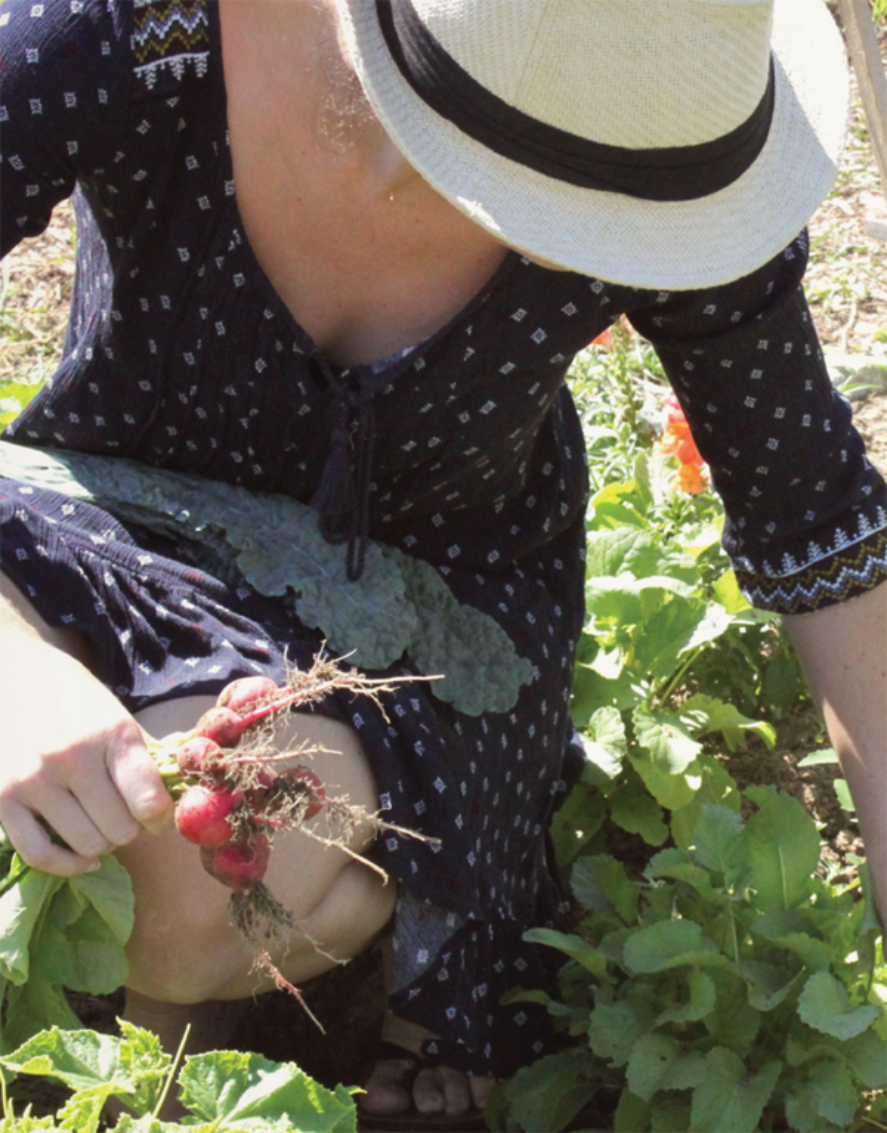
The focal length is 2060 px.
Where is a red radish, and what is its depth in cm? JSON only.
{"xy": [207, 814], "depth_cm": 96.6}
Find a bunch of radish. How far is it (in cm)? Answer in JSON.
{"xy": [259, 791], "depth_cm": 98.8}
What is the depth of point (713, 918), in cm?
115.1
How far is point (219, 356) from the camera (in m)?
1.115
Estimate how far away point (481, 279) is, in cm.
110.7
